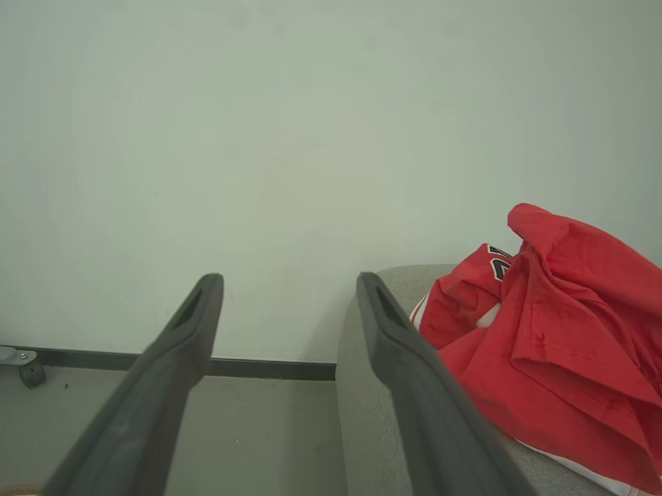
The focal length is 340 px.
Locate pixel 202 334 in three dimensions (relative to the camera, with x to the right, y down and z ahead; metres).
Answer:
(-0.035, 0.023, 0.088)

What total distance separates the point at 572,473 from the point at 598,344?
9.4 centimetres

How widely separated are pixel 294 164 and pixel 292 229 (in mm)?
110

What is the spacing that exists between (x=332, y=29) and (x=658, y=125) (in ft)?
1.651

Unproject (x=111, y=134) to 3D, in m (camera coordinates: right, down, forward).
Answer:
(-0.360, -0.187, 0.537)

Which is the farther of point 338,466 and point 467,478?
point 338,466

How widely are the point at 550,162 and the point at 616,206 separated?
0.143m

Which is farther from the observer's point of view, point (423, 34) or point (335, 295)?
point (335, 295)

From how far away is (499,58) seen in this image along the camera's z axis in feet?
1.677

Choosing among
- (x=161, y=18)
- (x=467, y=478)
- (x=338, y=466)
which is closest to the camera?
(x=467, y=478)

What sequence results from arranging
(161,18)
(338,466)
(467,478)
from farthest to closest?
(338,466) > (161,18) > (467,478)

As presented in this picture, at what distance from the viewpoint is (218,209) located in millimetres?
587

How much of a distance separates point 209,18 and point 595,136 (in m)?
0.596

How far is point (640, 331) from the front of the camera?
0.784 feet

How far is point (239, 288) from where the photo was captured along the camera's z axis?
2.118ft

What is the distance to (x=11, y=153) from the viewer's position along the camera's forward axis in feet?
1.766

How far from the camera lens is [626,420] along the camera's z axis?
0.663 ft

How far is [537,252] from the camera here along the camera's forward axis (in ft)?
0.884

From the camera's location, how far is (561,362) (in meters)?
0.227

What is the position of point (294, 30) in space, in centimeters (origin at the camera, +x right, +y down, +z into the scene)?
(-5.2, -30.7, 49.6)

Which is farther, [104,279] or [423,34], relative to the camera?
[104,279]

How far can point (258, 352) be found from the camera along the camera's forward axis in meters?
0.705

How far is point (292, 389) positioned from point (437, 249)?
414mm
